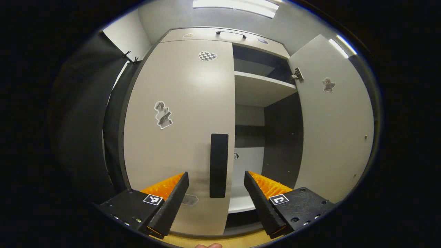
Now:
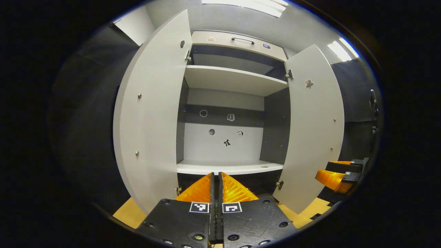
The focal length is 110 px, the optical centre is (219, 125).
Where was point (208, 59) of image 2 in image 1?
hidden
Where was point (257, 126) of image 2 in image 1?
[257, 145]
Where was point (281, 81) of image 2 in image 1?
[287, 84]
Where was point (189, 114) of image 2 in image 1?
hidden
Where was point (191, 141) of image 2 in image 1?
hidden
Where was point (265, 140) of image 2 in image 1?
[266, 162]
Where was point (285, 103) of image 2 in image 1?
[293, 114]
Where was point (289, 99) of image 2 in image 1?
[300, 108]
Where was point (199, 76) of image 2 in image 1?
hidden
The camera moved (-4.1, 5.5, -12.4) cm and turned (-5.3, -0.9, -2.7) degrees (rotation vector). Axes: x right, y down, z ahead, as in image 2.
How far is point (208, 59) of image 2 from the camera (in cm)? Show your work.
Same point in image 1: hidden, so can't triangulate
Estimated depth ≈ 44.7 cm
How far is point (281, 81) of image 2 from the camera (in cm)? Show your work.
Same point in image 1: (287, 84)
Lens distortion: too large to triangulate
Estimated depth ≈ 37.9 cm
